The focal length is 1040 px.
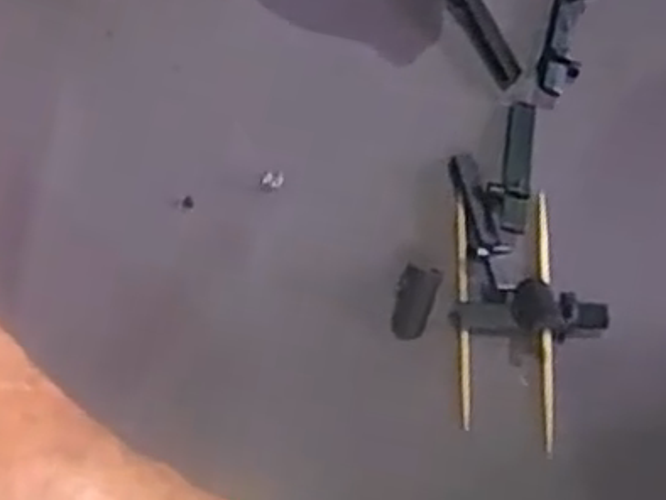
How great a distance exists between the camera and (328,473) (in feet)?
0.81

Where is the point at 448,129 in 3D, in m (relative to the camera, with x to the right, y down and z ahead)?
(0.029, -0.031, 0.266)

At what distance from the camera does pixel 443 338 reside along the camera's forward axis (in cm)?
25.2

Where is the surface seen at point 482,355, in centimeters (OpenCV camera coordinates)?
(3.5, 2.5, 25.4)

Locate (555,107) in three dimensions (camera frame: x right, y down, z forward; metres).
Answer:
(0.055, -0.036, 0.270)

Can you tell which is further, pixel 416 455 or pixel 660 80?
pixel 660 80

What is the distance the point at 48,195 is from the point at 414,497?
11.1 centimetres

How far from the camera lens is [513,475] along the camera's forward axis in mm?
249

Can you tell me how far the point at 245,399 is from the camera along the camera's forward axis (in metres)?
0.25

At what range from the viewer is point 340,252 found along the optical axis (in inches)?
10.00

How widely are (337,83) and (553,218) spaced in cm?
6.3

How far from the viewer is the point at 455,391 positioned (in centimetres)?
25.2

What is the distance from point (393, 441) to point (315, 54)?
3.89 inches

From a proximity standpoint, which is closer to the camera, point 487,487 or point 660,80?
point 487,487

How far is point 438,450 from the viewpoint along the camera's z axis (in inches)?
9.79

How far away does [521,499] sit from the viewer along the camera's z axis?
0.813 ft

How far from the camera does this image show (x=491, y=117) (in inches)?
10.61

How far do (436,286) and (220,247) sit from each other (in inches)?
2.06

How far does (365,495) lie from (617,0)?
142 millimetres

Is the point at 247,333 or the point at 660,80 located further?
the point at 660,80

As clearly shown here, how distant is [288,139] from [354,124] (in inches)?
0.68
